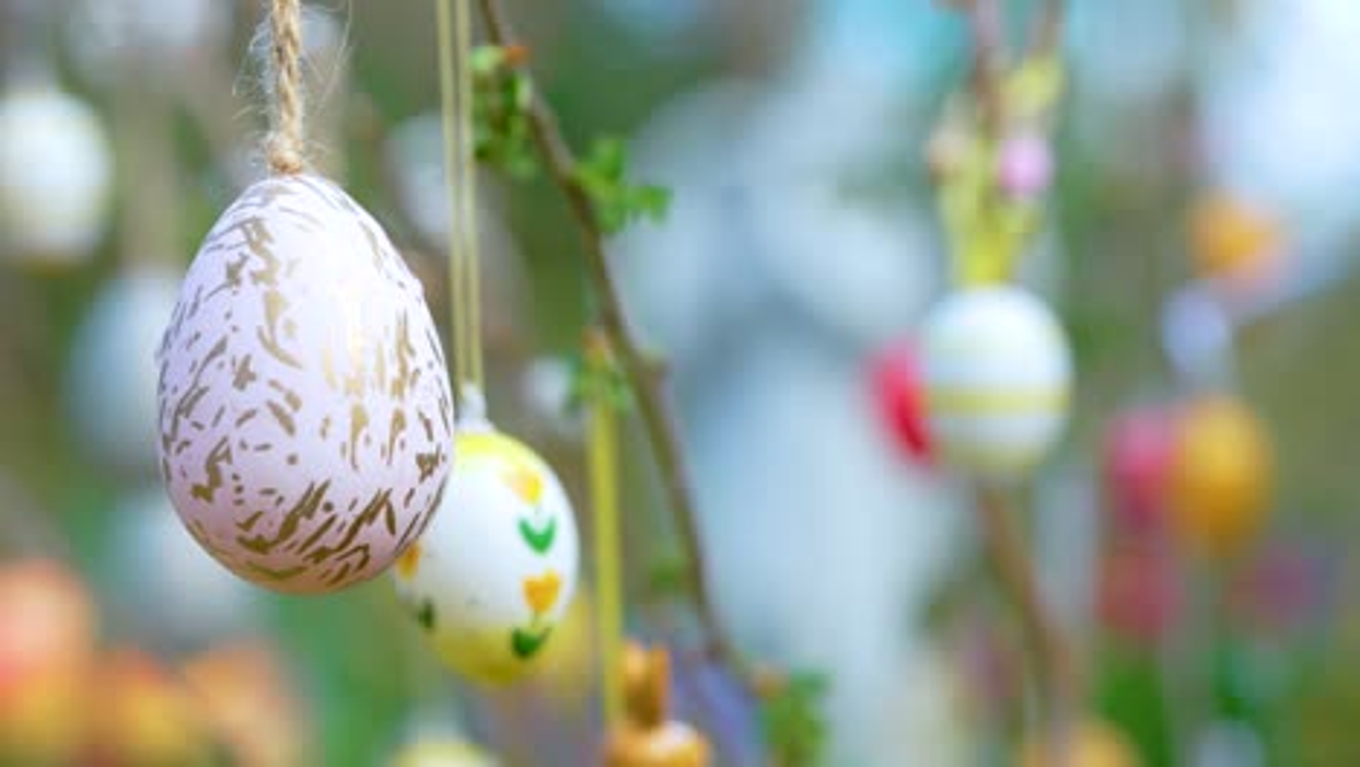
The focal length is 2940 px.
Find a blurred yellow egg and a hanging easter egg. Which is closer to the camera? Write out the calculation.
Blurred yellow egg: pixel (1219, 477), depth ≈ 100.6 cm
Hanging easter egg: pixel (303, 393), depth ≈ 48.4 cm
Depths: 48.4 < 100.6
Closer to the camera: hanging easter egg
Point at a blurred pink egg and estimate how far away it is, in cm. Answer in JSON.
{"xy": [1137, 469], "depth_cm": 114.1}
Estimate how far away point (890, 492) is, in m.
1.295
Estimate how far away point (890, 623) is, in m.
1.282
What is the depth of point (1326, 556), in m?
1.578
